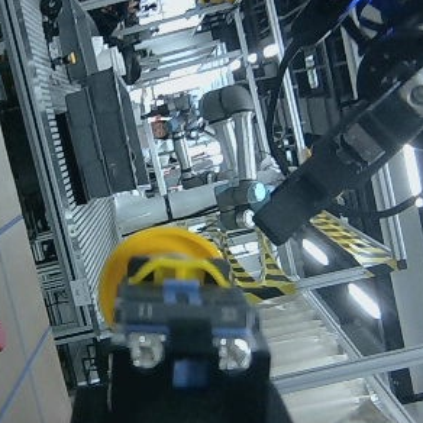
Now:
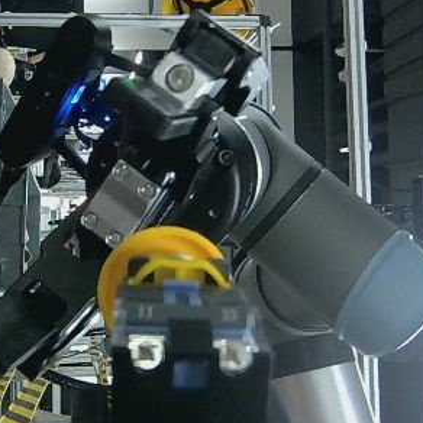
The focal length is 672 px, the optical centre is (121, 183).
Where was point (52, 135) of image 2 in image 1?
moved
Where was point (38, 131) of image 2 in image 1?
moved
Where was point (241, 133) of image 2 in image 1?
moved
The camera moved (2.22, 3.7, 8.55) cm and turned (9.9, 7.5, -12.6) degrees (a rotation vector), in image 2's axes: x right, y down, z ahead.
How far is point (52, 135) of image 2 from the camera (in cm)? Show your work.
Same point in image 1: it moved, so can't triangulate
Estimated depth ≈ 30.0 cm
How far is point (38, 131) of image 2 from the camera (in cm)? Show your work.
Same point in image 1: it moved, so can't triangulate
Estimated depth ≈ 30.1 cm
